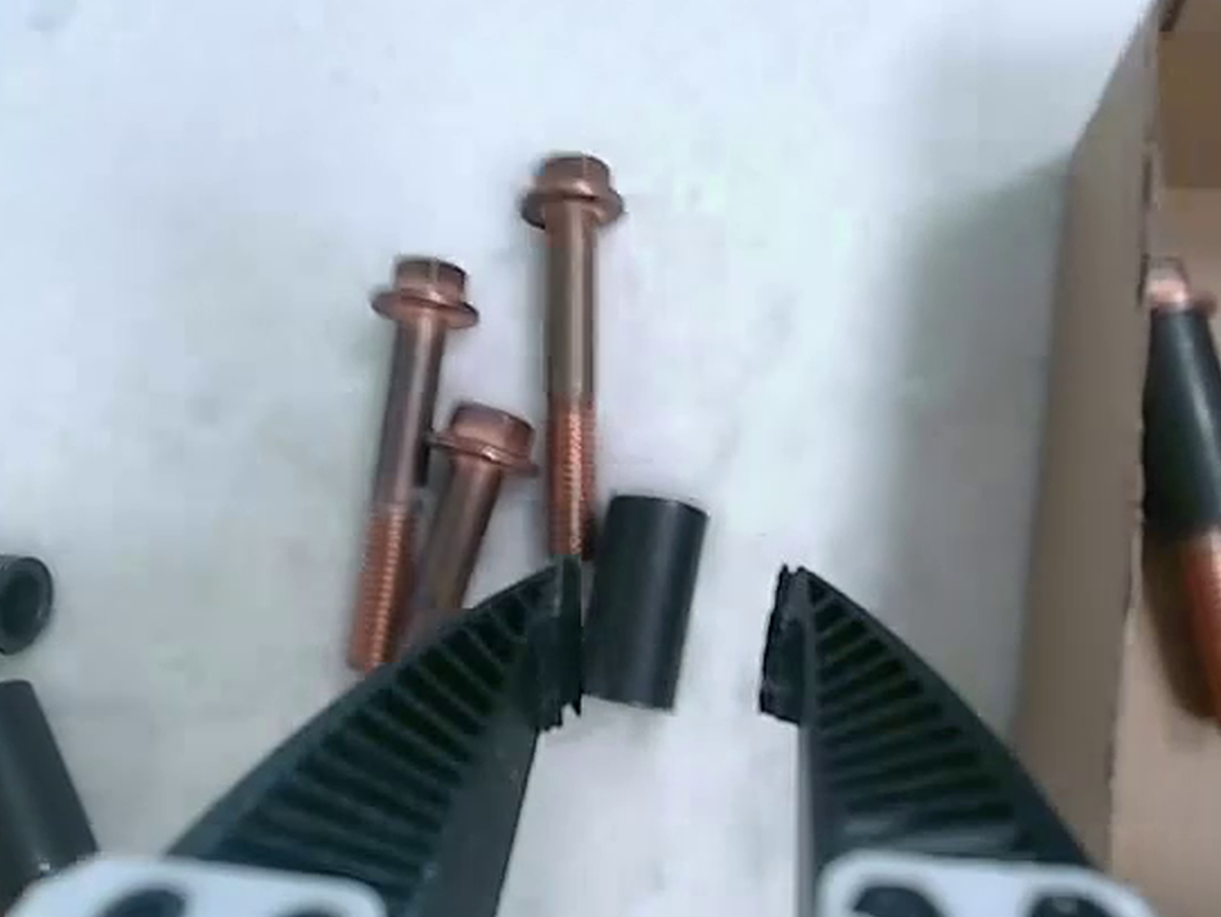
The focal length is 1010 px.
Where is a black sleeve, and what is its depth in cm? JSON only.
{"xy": [645, 598], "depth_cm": 17.2}
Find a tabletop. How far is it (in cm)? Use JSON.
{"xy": [170, 113], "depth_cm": 21.8}
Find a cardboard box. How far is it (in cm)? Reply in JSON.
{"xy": [1068, 474], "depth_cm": 16.5}
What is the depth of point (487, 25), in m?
0.216
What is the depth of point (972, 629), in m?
0.177
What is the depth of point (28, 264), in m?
0.211
